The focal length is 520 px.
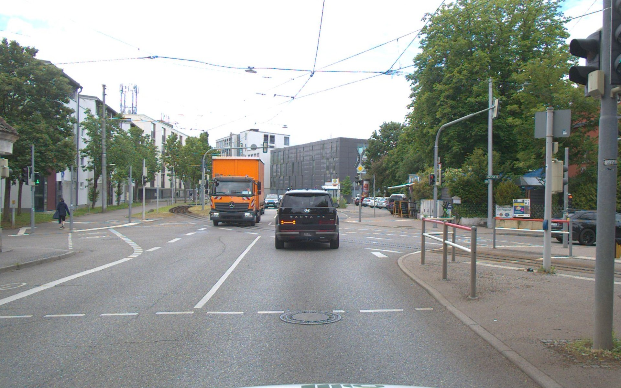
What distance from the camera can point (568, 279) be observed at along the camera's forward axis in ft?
29.1

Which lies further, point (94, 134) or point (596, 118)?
point (94, 134)

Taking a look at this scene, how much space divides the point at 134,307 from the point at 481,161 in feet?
96.9

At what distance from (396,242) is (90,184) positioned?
44716mm

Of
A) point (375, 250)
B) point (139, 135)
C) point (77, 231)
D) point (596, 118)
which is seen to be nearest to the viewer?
point (375, 250)

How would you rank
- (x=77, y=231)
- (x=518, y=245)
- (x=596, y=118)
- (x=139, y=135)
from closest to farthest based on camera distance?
1. (x=518, y=245)
2. (x=77, y=231)
3. (x=596, y=118)
4. (x=139, y=135)

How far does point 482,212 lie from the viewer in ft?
109

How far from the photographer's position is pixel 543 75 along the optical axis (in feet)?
105

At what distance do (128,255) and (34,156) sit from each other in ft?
56.0

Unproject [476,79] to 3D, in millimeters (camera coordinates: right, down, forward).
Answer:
(11869, -7830, 38441)

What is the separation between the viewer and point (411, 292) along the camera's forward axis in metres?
7.93

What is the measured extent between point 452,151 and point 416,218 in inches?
237

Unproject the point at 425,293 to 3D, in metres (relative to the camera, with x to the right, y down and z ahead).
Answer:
(1.65, 1.47, 7.86)

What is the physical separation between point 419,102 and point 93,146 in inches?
1110

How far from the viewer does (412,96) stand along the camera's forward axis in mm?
44113

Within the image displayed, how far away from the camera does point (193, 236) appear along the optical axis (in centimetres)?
2094

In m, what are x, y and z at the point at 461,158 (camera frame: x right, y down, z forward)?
(11.56, -2.42, 41.40)

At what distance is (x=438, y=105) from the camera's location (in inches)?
1557

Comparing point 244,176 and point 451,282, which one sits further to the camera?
point 244,176

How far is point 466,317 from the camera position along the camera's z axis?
6.30 meters

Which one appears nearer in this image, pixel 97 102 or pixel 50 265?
pixel 50 265

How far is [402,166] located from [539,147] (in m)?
32.4

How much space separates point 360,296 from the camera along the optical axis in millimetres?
7741
